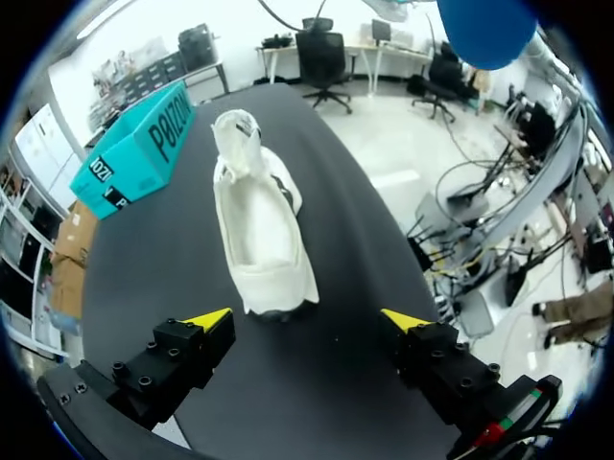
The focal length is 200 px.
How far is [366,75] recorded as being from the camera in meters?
2.473

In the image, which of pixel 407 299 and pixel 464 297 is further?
pixel 464 297

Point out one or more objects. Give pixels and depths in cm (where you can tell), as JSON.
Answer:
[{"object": "shoe", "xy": [257, 220], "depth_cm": 21.0}, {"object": "teal box", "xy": [135, 148]}]

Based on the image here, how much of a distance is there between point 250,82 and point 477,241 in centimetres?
314.2

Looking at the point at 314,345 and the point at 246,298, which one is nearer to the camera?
the point at 246,298

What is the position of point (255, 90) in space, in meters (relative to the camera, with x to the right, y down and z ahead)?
(-0.206, -0.565, 0.619)

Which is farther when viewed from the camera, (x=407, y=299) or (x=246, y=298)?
(x=407, y=299)

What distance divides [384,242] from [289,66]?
10.023 feet

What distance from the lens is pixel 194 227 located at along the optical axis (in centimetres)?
30.4

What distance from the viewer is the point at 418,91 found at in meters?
2.235

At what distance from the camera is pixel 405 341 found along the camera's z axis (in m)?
0.073

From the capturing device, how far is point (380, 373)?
19.0cm

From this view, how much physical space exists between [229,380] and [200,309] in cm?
10.5

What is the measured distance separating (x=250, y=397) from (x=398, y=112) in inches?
107.26

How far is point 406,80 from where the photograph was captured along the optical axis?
2.632 metres

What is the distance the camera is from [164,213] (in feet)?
1.073

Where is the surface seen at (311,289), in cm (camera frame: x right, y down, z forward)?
(0.3, 6.5, 23.7)

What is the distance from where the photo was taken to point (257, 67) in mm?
2027
